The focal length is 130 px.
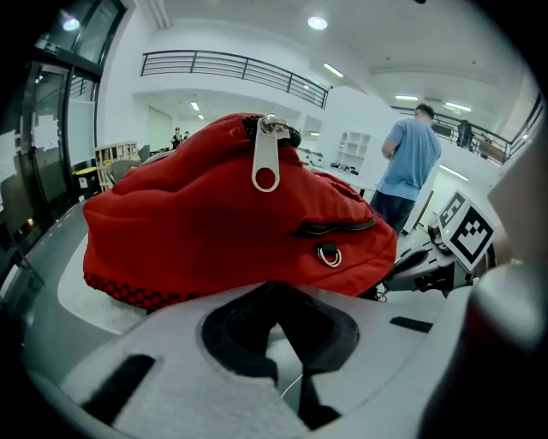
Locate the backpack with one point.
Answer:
(231,231)

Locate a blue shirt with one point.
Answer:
(409, 163)

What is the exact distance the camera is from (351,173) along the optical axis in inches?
123.25

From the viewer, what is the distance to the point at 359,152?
9.540ft

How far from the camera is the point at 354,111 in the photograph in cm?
273.3

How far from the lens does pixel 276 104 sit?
3.325 metres

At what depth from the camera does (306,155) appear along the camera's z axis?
369.4 cm

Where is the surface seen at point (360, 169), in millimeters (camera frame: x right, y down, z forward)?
(2293, -1330, 2966)

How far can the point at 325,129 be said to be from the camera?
371.2 centimetres

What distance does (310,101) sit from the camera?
350.1 centimetres
